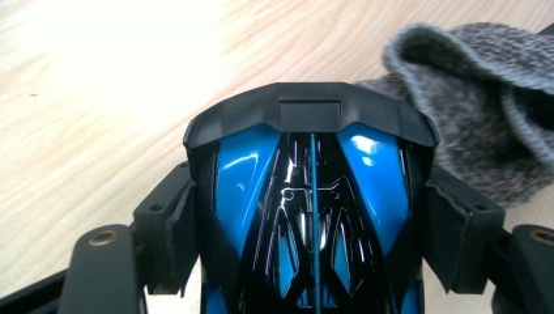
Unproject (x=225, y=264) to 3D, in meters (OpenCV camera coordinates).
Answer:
(-0.014, 0.028, 0.075)

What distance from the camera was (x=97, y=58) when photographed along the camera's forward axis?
230 mm

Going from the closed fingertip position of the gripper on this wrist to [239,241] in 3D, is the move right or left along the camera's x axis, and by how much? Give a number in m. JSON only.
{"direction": "left", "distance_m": 0.019}

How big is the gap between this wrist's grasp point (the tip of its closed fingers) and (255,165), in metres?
0.042

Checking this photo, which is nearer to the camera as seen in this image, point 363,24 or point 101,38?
point 101,38

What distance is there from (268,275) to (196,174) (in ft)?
0.110

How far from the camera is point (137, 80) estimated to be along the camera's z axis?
0.221 meters

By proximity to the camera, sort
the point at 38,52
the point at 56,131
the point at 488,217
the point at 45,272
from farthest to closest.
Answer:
the point at 38,52 → the point at 56,131 → the point at 45,272 → the point at 488,217

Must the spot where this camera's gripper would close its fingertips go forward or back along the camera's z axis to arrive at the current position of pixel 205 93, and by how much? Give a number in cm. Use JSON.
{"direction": "forward", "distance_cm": 10.5}

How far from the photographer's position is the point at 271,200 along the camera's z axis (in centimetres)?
7.4

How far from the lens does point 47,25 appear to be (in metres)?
0.245

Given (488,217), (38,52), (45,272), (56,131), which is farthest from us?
(38,52)

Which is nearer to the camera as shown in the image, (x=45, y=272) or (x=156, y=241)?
(x=156, y=241)

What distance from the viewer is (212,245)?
0.076m

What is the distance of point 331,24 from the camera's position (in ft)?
0.879

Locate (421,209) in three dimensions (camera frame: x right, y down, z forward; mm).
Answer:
(39, 14, 77)

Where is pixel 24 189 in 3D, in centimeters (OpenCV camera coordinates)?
(-15.6, 2.0, 17.3)

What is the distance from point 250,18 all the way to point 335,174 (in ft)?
0.778

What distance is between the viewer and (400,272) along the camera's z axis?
0.242 feet

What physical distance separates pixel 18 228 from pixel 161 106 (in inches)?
4.38

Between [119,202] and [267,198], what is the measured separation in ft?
0.451

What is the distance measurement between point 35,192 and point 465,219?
22.0cm

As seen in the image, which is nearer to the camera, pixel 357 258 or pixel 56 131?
pixel 357 258

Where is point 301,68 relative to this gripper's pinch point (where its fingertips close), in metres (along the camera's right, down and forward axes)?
(0.010, -0.081, 0.123)

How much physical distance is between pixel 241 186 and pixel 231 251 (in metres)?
0.017

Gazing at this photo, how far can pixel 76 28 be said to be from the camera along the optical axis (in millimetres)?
246

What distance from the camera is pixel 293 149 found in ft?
0.244
